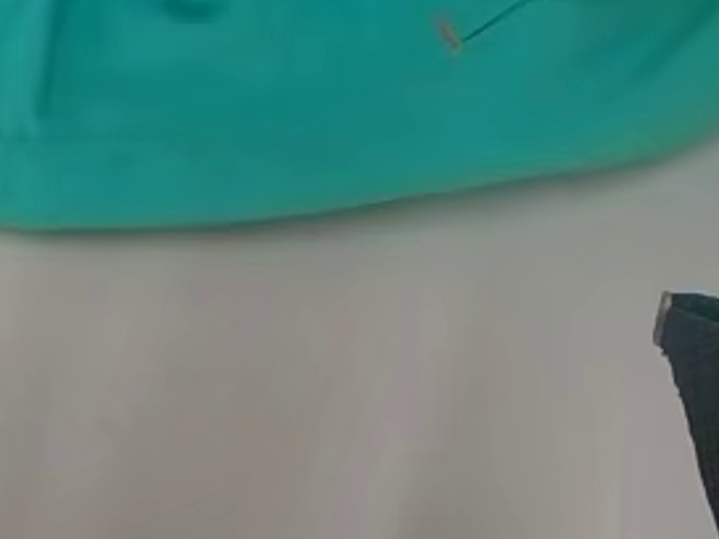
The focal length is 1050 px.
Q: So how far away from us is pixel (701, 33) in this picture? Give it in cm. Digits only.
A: 22.0
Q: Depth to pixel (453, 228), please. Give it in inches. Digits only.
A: 8.0
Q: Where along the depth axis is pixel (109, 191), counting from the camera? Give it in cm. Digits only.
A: 19.1
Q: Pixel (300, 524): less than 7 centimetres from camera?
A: Nope.
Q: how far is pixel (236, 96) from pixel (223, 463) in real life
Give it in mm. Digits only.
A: 72
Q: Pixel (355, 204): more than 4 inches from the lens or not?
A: Yep.
